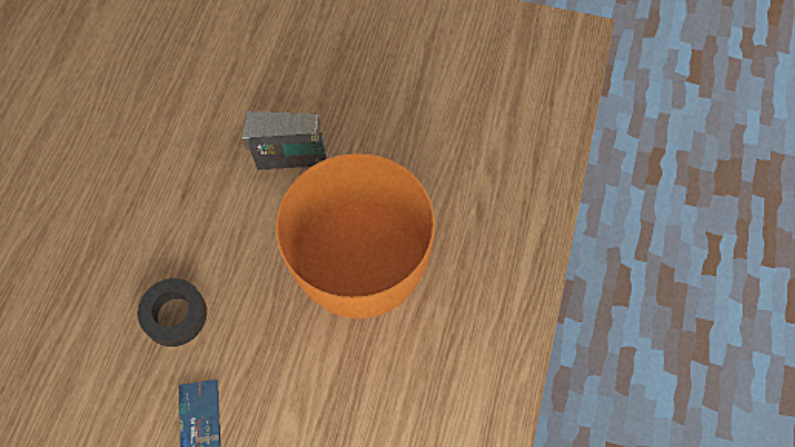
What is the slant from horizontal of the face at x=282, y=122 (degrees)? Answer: 0 degrees.
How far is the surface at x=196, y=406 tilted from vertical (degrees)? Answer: 90 degrees.
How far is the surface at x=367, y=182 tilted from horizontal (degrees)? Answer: 82 degrees.
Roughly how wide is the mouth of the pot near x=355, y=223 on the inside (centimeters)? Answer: 13.0 centimeters.
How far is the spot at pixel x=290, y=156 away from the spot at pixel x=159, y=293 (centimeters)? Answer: 17.3 centimeters.
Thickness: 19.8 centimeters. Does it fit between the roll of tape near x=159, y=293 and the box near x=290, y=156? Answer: No.
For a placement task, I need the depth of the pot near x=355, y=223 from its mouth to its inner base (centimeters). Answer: 7.4 centimeters.
